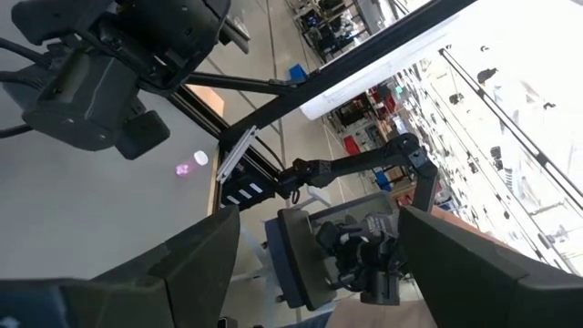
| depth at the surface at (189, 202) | 21 inches. |
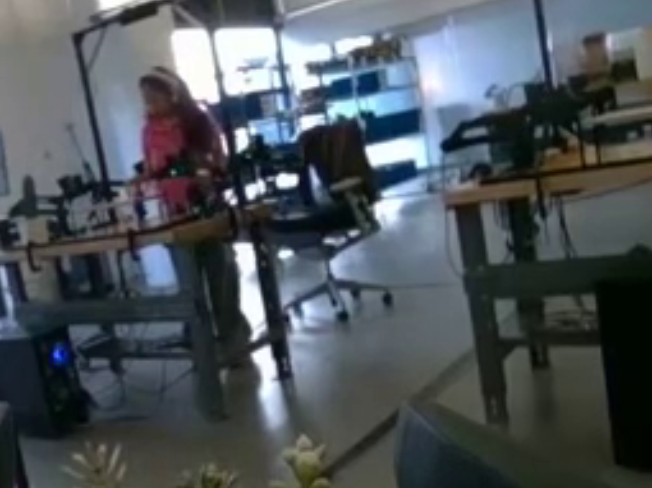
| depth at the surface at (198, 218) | 126 inches. |
